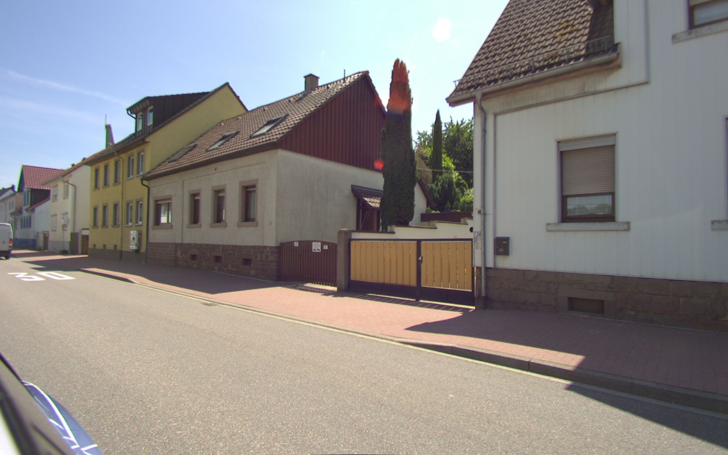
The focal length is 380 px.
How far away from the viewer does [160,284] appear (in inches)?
500

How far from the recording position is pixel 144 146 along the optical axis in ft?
70.3

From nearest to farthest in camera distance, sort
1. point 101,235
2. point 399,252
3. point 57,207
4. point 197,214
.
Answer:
point 399,252, point 197,214, point 101,235, point 57,207

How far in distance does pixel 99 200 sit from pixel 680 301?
31331 mm

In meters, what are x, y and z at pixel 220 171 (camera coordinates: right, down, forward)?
(-5.64, -2.18, 15.53)

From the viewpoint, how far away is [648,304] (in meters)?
6.27

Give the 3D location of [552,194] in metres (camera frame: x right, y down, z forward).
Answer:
(3.75, -0.60, 7.31)

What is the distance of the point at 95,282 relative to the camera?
536 inches

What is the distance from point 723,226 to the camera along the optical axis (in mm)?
5741

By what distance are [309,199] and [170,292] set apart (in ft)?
18.3

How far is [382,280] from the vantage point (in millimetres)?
10092

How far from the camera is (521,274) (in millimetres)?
7612

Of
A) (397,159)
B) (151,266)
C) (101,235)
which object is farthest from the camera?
(101,235)

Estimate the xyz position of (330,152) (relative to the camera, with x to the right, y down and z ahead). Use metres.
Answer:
(-1.09, -2.86, 15.07)

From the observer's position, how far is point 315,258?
38.9 ft

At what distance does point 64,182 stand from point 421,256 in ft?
114

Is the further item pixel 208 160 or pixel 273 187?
pixel 208 160

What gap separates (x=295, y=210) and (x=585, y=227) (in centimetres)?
936

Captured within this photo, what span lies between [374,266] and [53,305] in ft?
24.5

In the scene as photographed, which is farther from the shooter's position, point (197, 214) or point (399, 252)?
point (197, 214)

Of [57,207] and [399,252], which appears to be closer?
[399,252]

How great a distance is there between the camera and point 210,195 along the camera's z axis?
16229 mm

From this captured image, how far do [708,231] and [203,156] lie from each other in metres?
16.9
